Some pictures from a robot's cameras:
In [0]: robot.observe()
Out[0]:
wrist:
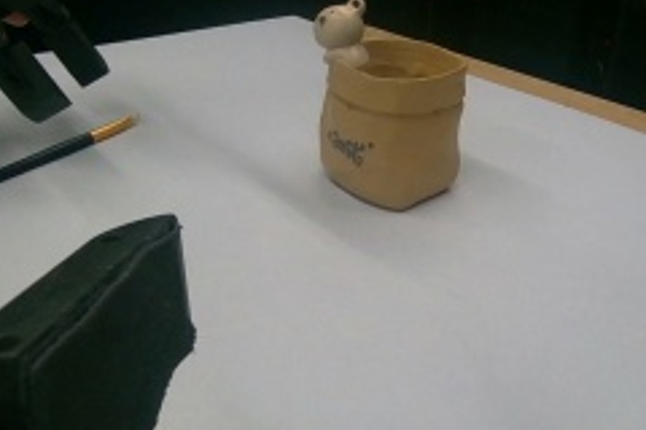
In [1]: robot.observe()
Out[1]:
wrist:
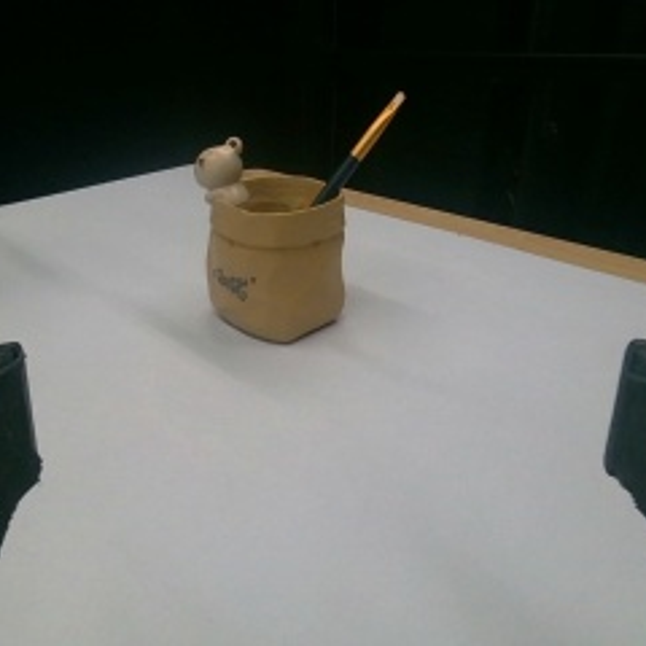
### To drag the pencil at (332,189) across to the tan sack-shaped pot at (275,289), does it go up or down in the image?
Down.

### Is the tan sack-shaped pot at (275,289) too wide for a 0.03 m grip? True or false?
True.

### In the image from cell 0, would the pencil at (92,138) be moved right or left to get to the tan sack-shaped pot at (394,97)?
Right.

